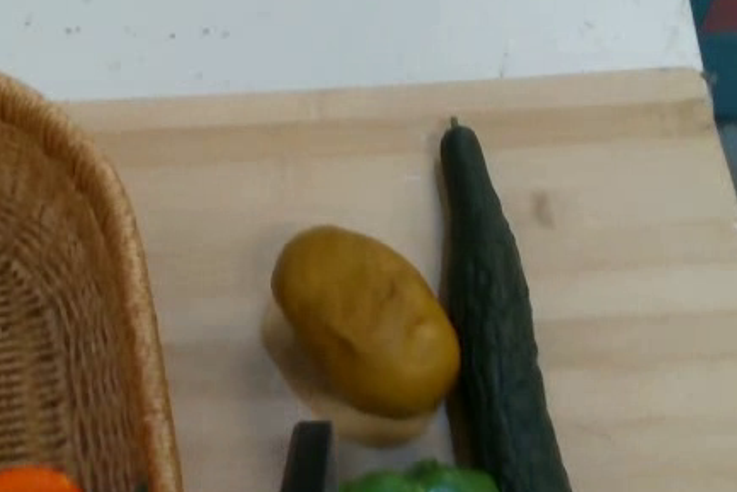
[request] With the least rotation, the arm should get the wicker basket at x=9, y=348 off the edge of the image. Should the camera yaw left or right?
[reply] right
[request] Would the wicker basket at x=9, y=348 be cut away before the middle if you cropped the photo bit by bit from its right side?
[reply] no
